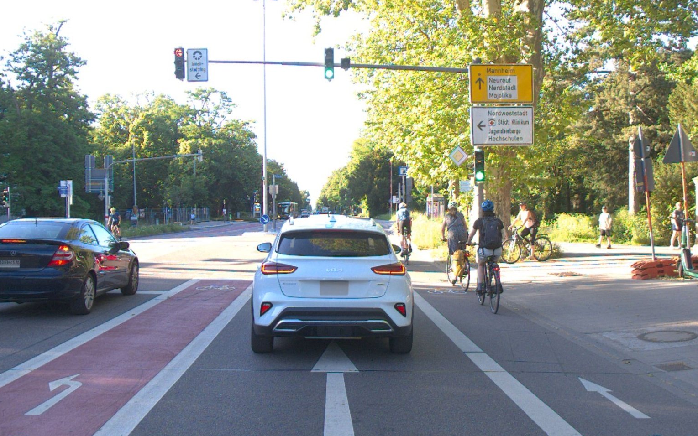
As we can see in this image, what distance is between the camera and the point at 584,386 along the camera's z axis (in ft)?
22.1

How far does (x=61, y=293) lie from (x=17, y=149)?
5360 cm

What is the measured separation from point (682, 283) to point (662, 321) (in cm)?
410

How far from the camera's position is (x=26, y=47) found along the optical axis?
2335 inches

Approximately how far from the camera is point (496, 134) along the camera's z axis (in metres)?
20.4

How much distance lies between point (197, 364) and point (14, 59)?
5903 cm

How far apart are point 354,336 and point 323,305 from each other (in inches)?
18.2

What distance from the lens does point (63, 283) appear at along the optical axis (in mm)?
10618

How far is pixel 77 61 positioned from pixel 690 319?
58.8m

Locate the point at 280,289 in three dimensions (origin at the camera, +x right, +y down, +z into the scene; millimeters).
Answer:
(-701, 699, 7585)

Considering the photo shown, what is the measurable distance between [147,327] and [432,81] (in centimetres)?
1497

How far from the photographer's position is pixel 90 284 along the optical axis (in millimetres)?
11314

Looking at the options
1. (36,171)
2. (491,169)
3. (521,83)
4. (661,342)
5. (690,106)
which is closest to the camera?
(661,342)

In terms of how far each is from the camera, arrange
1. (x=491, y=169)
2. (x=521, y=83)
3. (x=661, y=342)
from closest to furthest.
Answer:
(x=661, y=342), (x=521, y=83), (x=491, y=169)

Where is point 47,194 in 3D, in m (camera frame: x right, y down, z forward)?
(-24.14, -1.77, 59.24)

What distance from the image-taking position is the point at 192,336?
30.6 ft

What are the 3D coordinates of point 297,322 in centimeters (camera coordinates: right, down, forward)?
(-52, 100, 747)

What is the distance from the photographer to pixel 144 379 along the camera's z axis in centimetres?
702

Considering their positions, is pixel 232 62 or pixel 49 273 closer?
pixel 49 273

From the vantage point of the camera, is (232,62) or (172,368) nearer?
(172,368)

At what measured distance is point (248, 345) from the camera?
8.72 m

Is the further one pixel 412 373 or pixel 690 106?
pixel 690 106

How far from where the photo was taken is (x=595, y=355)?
8375 mm
